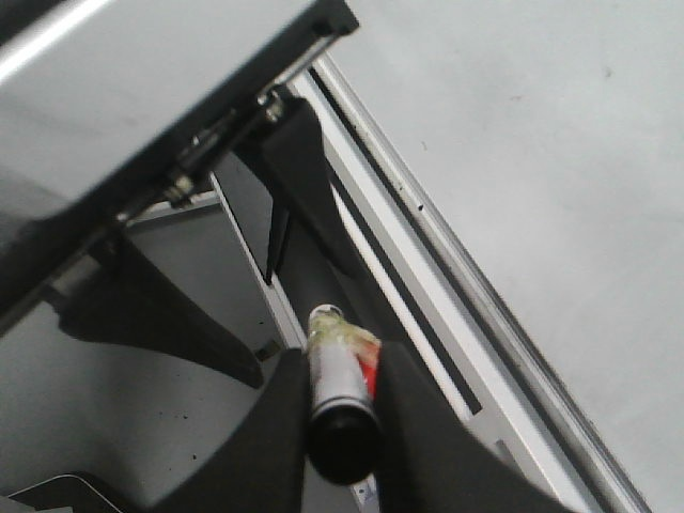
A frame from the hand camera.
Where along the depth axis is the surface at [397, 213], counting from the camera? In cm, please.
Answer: 36.0 cm
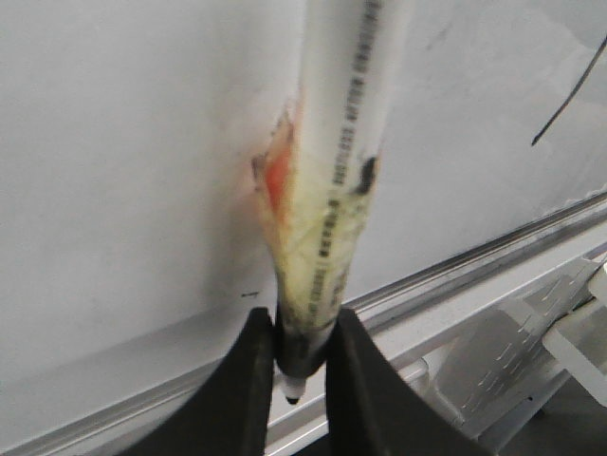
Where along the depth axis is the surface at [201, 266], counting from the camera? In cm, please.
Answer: 11.1 cm
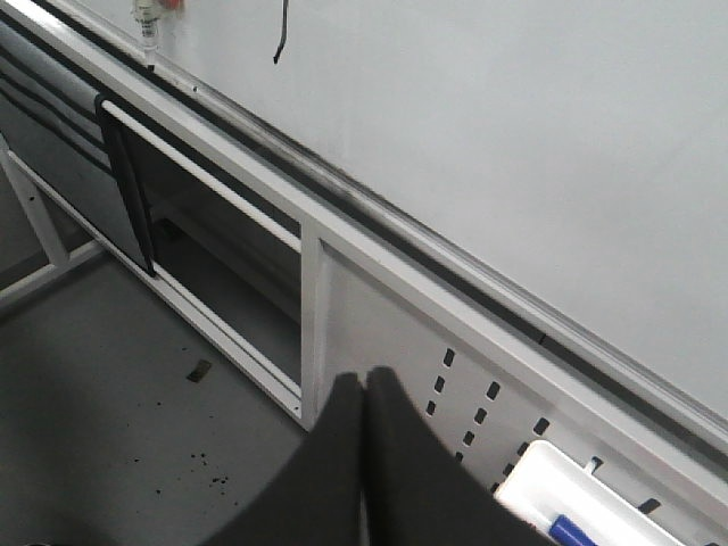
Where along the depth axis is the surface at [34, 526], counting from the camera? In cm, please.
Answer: 96.8 cm
